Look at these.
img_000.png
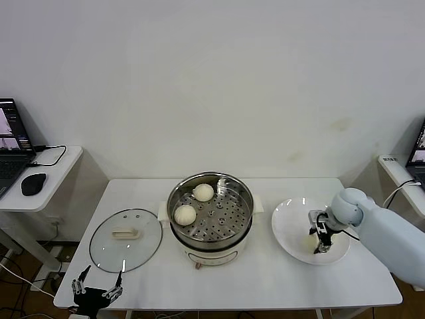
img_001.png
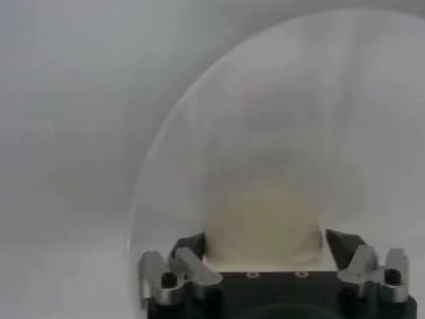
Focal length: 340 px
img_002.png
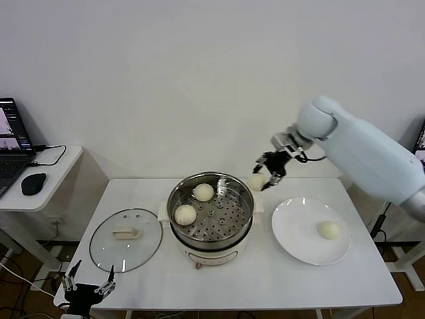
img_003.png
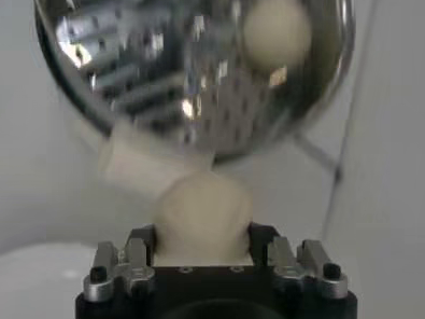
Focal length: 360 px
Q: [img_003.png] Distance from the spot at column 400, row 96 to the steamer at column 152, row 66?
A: 0.378 meters.
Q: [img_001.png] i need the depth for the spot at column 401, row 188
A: 0.235 meters.
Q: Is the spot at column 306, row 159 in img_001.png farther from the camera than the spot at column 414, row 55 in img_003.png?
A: No.
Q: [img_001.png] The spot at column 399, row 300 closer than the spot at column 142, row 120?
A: Yes.
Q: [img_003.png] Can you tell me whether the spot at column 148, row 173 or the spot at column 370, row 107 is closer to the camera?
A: The spot at column 148, row 173.
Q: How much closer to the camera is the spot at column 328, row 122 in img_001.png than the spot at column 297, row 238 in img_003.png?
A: 0.306 meters.
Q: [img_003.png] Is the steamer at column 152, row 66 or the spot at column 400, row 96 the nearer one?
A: The steamer at column 152, row 66.
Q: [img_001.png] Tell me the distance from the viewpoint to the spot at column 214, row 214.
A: 0.235 meters.
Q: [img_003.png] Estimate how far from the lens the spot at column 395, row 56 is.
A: 0.570 meters.
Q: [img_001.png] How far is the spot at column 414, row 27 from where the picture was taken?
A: 0.214 meters.
